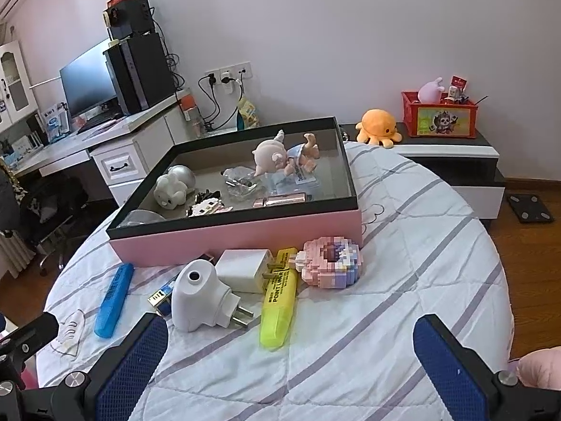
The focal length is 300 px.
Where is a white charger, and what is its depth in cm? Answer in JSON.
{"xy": [244, 269], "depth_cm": 25.9}
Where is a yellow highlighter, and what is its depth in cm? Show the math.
Position in the image: (276, 305)
Edges: (262, 303), (295, 308)
Size in the image = √((295 − 262)² + (308 − 303)²) = 33 px
Actual size ≈ 2.8 cm
Distance = focal length × actual size ÷ size in the image = 300 × 2.8 ÷ 33 = 25.5 cm
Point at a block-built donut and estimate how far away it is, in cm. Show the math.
Position in the image: (332, 262)
Edges: (294, 263), (361, 263)
Size in the image = 361 − 294 = 67 px
Actual size ≈ 5.9 cm
Distance = focal length × actual size ÷ size in the image = 300 × 5.9 ÷ 67 = 26.4 cm
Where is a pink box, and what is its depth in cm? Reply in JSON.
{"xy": [245, 231], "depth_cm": 27.8}
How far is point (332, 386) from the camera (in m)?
0.18
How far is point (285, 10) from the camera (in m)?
1.08
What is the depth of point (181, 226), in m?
0.28
